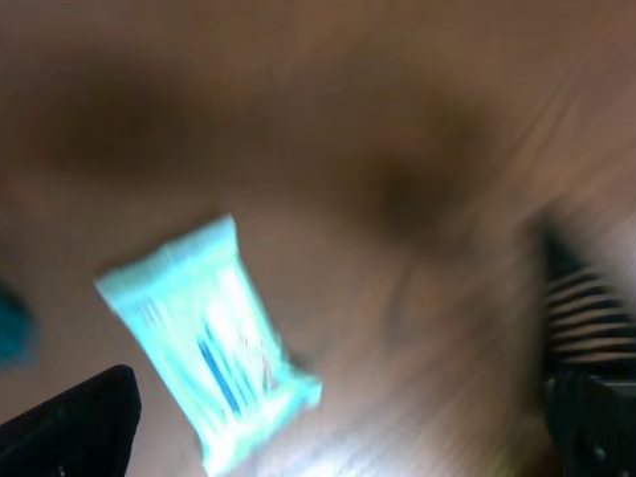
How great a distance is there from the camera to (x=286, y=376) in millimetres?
292

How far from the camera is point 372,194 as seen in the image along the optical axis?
1.067 ft

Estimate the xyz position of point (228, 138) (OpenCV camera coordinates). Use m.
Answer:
(-0.062, -0.070, 0.306)

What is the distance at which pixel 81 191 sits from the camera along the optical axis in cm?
28.0

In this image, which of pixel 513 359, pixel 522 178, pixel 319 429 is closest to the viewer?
pixel 319 429

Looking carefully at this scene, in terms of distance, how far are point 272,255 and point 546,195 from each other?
243mm

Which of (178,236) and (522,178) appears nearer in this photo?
(178,236)

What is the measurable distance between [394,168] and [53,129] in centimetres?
23.3

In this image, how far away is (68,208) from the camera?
277 millimetres

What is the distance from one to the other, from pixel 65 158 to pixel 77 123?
0.079 ft

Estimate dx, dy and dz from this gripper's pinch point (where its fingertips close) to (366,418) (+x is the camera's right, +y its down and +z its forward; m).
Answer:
(0.030, 0.093, 0.206)

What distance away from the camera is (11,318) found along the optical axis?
0.260m

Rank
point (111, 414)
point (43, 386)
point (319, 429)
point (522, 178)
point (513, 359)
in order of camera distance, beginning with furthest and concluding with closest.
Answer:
point (522, 178) → point (513, 359) → point (319, 429) → point (43, 386) → point (111, 414)

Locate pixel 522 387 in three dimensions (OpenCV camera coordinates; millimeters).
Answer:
(163, 119, 333)

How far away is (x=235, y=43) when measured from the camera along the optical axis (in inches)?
12.43

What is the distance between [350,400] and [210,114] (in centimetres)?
22.3

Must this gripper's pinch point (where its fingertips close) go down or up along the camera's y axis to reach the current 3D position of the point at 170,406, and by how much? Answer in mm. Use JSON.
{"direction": "down", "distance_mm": 72}

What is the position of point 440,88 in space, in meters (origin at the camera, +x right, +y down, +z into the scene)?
(0.102, -0.125, 0.351)

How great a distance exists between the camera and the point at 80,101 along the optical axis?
0.286m

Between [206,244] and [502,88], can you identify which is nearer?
[206,244]

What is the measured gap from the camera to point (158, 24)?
0.305 meters

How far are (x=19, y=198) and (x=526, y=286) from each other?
36.9 centimetres

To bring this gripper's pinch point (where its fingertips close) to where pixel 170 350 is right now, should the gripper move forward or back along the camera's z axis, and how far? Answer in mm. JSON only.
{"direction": "forward", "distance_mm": 183}

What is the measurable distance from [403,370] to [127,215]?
0.218 meters

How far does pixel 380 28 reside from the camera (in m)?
0.346

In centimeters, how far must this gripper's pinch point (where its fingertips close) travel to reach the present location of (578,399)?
4.9

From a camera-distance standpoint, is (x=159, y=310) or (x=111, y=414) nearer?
(x=111, y=414)
